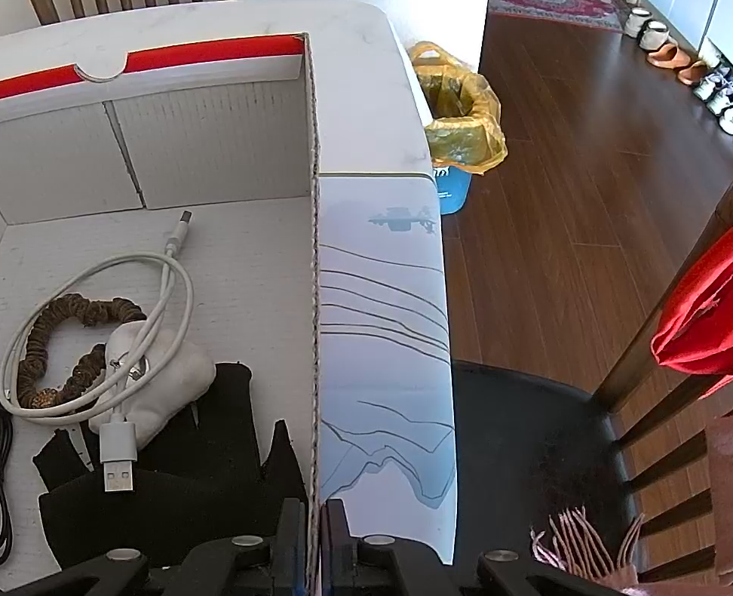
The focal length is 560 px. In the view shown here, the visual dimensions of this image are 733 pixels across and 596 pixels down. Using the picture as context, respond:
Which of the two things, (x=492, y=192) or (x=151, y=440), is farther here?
(x=492, y=192)

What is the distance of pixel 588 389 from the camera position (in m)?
1.070

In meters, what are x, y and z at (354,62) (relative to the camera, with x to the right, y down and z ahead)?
(-0.006, -0.184, 0.414)

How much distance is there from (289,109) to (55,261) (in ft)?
0.511

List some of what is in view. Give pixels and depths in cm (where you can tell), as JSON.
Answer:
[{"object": "yellow bag", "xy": [459, 109]}, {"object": "brown scrunchie", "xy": [67, 343], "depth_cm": 25.4}, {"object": "white USB cable", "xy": [157, 298]}, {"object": "black cloth", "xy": [210, 449], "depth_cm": 21.1}]

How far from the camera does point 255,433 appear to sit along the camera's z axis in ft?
0.726

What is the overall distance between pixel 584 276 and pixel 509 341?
0.924 ft

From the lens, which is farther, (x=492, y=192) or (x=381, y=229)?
(x=492, y=192)

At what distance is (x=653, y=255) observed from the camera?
4.291 feet

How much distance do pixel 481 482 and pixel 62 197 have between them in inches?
16.80

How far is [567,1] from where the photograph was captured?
7.355 feet

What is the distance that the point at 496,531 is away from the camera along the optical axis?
0.476m

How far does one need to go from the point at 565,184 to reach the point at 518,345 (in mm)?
563

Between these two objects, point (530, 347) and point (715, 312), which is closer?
point (715, 312)

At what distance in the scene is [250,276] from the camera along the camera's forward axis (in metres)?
0.280

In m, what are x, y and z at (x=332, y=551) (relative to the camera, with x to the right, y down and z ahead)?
(-0.006, 0.048, 0.100)

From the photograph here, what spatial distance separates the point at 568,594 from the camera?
0.068m

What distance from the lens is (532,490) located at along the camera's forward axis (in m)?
0.506
